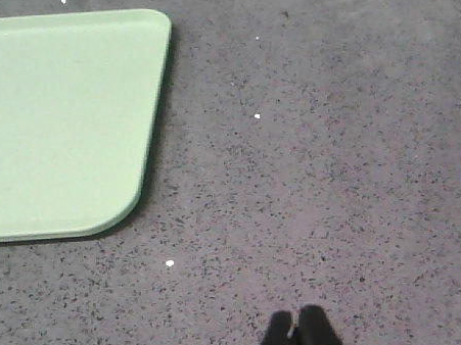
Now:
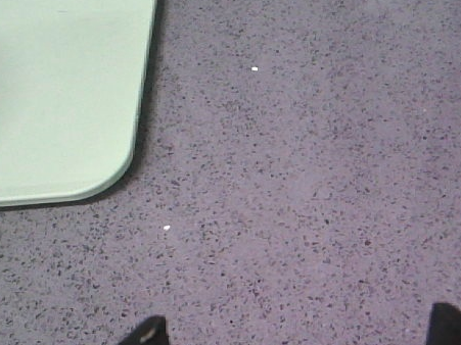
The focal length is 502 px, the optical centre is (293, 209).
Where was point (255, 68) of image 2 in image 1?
[257, 116]
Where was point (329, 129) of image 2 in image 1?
[326, 172]
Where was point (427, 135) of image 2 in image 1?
[419, 179]
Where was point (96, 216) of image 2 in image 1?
[103, 251]
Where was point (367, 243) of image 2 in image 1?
[362, 280]
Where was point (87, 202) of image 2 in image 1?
[95, 238]
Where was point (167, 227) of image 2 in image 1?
[170, 262]
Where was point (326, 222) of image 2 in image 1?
[323, 259]
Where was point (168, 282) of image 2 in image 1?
[169, 315]
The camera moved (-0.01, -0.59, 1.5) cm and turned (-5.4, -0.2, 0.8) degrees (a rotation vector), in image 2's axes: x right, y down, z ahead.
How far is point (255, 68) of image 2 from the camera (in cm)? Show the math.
Match in image 1: (257, 116)
Lens distortion: small
Corrected for the turn = (257, 116) rotated by (5.4, 0.2, -0.8) degrees = (256, 67)
Disparity in x = 256 - 255 = 1 px, too small to triangulate
Depth ≈ 37.0 cm
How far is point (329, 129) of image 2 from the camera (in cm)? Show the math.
Match in image 1: (326, 172)
Lens distortion: small
Corrected for the turn = (326, 172) rotated by (5.4, 0.2, -0.8) degrees = (327, 123)
Disparity in y = 123 - 129 = -6 px, too small to triangulate
Depth ≈ 33.3 cm
